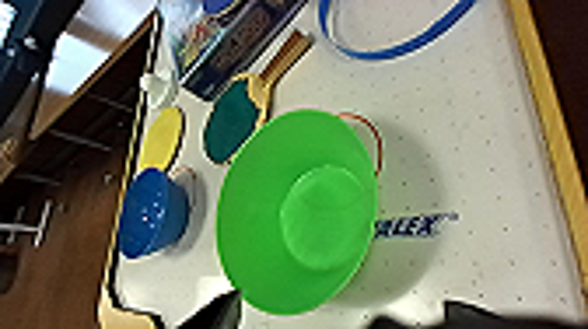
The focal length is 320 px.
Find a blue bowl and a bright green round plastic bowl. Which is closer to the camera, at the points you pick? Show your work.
Blue bowl: at (155, 236), depth ≈ 48.1 cm
Bright green round plastic bowl: at (299, 197), depth ≈ 40.0 cm
Depths: 40.0 < 48.1
Answer: bright green round plastic bowl
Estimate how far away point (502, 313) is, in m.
0.226
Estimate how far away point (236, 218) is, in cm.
38.9
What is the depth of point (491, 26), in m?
0.298
